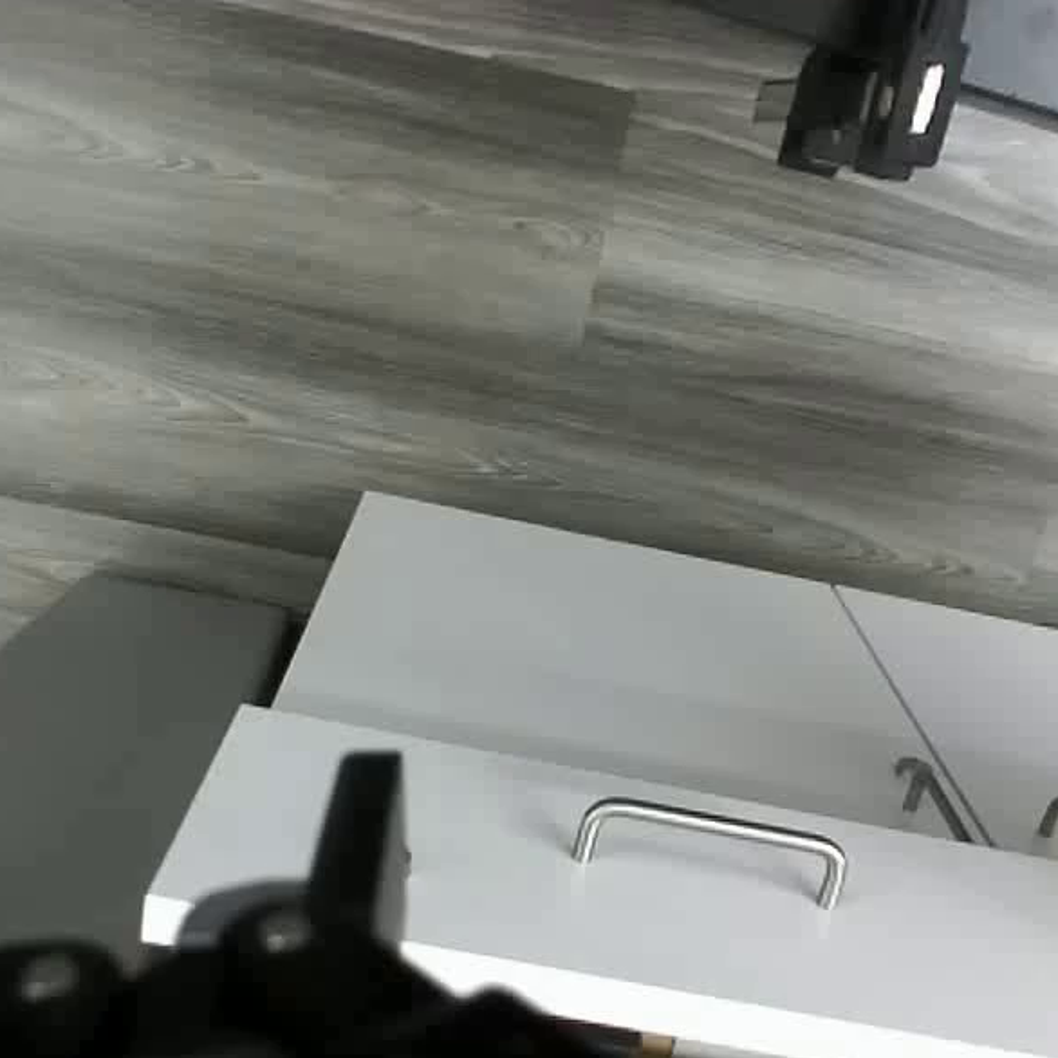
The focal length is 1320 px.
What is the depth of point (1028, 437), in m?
1.250
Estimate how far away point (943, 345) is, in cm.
122.0
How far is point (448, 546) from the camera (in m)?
1.107
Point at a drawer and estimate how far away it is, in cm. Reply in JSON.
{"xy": [582, 652], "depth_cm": 93.2}
